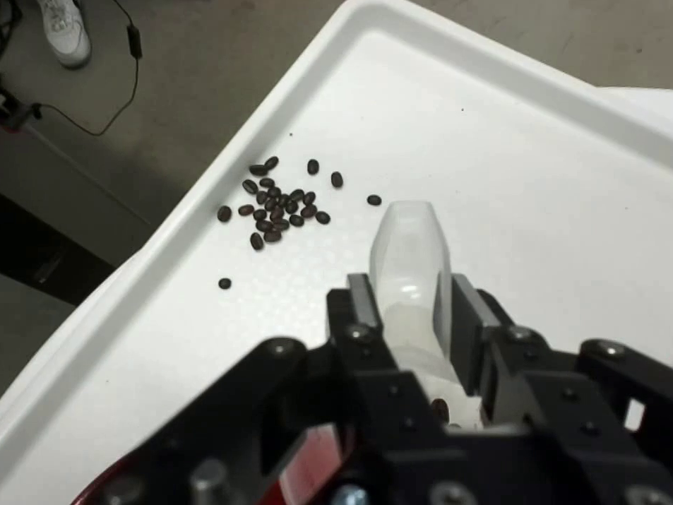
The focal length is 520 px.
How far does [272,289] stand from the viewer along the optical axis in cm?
35.1

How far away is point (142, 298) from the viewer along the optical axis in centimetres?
34.0

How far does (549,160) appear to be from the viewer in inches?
14.69

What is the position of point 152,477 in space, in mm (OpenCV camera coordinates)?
(-29, 35, 80)

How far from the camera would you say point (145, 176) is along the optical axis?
1262mm

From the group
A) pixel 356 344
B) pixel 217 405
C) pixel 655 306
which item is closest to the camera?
pixel 217 405

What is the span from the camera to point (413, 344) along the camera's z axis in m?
0.165

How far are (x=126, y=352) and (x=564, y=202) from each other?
1.026ft

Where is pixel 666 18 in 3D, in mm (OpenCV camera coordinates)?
(836, -596, 1366)

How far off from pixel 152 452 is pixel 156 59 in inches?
58.41

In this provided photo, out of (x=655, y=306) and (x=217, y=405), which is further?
(x=655, y=306)

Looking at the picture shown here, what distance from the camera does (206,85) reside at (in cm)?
134.8

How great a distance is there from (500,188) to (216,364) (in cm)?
22.8

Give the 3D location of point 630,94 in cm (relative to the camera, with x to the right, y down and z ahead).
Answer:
(21.3, -11.5, 39.1)

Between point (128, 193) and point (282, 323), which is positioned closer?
point (282, 323)

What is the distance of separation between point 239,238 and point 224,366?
0.090m

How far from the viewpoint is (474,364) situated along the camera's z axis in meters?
0.146

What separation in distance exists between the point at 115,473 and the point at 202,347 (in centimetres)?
26.7

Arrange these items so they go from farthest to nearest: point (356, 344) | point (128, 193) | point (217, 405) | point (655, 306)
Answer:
point (128, 193), point (655, 306), point (356, 344), point (217, 405)

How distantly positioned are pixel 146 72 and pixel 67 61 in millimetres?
206

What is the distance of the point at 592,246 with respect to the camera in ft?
1.151

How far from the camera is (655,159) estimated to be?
1.206 feet
